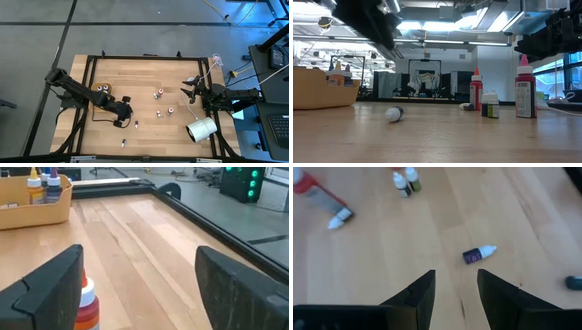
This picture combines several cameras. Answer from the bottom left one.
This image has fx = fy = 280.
**Question:** alignment move for the orange bottle at pixel (85, 318)?
A: 0.036 m to the right, then 0.113 m down B: 0.036 m to the left, then 0.113 m up C: 0.036 m to the right, then 0.113 m up D: 0.036 m to the left, then 0.113 m down
**Answer:** D

**Question:** What forward distance along the gripper's axis separates the fingertips from the orange bottle at pixel (85, 318)?
A: 0.096 m B: 0.160 m
**Answer:** A

